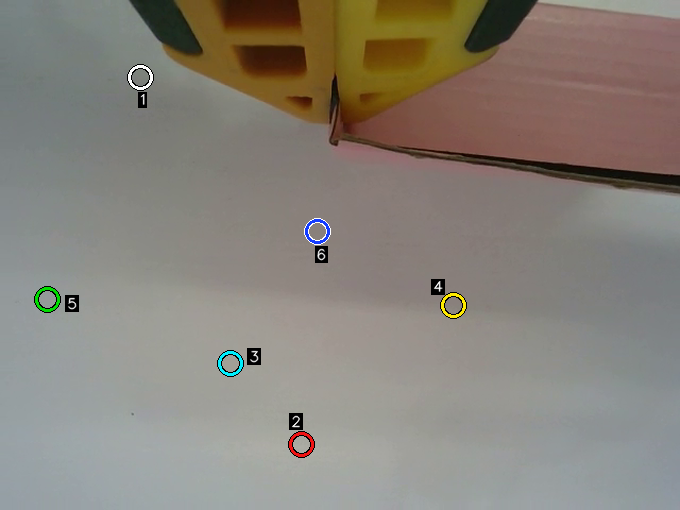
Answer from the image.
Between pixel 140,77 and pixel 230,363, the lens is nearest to pixel 140,77.
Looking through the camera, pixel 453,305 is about 24 centimeters away.
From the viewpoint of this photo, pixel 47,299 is 23 centimeters away.
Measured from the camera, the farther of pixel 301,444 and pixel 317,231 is pixel 301,444.
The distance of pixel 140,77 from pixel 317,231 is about 11 centimeters.
